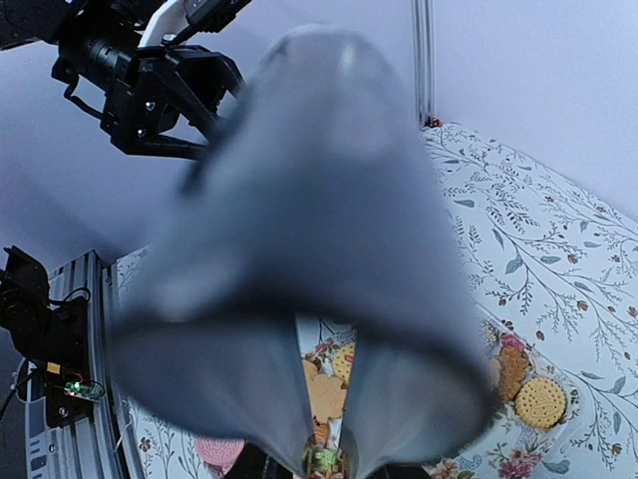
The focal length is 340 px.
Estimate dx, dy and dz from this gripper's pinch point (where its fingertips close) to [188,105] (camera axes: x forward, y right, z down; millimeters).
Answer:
(98, -84, -136)

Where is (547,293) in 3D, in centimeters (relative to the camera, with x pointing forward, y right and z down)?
(32.0, 25.6, 6.3)

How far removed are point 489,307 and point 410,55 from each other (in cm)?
53.8

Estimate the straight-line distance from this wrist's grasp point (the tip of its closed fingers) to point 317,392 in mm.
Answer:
191

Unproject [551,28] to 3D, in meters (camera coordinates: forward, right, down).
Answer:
(0.369, 0.356, -0.322)

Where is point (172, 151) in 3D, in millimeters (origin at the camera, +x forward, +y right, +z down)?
(209, -99, -58)

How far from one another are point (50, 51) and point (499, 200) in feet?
2.25

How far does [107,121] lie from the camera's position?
19.6 centimetres

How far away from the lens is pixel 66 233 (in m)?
0.46

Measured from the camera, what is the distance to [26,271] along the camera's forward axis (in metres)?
0.27

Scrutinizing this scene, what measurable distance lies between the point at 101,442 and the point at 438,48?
83.3cm

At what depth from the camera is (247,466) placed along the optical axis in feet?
0.20

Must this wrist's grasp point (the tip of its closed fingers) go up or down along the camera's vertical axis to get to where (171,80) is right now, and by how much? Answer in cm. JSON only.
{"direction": "up", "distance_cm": 15.2}

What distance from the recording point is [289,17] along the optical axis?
1.531ft

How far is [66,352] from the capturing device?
313 millimetres

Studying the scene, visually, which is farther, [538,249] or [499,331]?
[538,249]

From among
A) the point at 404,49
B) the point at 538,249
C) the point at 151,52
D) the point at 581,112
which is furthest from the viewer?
the point at 404,49

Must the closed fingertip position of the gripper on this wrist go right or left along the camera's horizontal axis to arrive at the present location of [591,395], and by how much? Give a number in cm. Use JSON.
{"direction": "right", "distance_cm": 25.4}

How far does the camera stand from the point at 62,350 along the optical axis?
0.31 metres

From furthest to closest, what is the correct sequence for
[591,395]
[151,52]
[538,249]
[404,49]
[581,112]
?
[404,49], [581,112], [538,249], [591,395], [151,52]

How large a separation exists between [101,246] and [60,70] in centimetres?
37.0

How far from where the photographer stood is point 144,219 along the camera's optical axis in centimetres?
51.6

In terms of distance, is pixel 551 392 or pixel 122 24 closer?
pixel 122 24

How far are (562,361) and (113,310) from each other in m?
0.56

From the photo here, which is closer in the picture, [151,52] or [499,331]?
[151,52]

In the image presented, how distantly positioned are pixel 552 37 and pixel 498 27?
105 mm

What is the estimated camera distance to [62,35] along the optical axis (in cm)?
18.6
